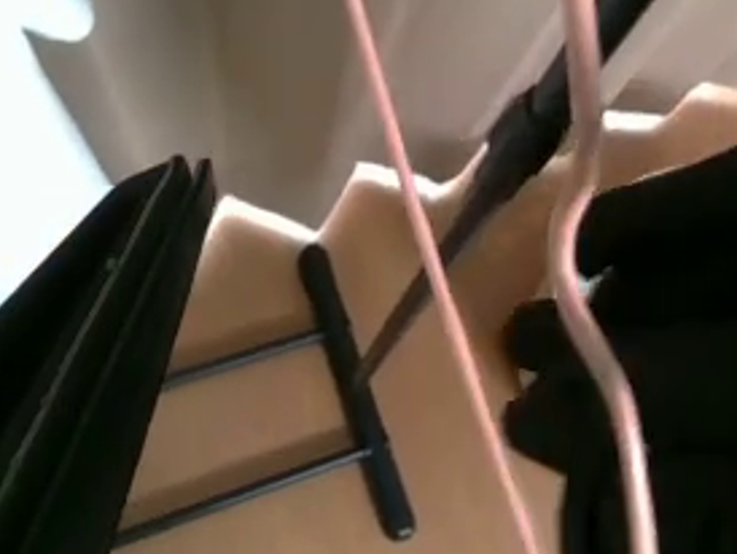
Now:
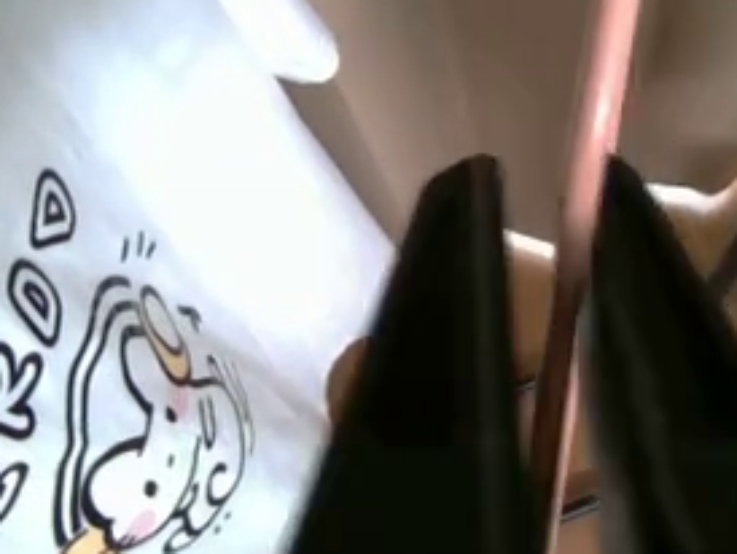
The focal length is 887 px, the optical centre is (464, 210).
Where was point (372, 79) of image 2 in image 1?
[126, 48]
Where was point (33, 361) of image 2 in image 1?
out of view
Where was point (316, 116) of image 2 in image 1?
[63, 77]
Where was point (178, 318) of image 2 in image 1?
out of view
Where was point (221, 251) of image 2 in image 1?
out of view
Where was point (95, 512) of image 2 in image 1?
out of view
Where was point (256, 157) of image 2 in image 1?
out of view
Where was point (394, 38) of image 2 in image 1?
[148, 4]
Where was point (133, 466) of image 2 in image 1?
out of view
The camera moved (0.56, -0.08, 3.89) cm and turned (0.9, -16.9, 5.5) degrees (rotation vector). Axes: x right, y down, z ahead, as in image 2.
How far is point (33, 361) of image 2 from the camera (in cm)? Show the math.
In image 1: out of view, so can't triangulate
Estimated depth ≈ 33.1 cm
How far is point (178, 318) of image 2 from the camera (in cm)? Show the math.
In image 1: out of view, so can't triangulate
Estimated depth ≈ 49.1 cm
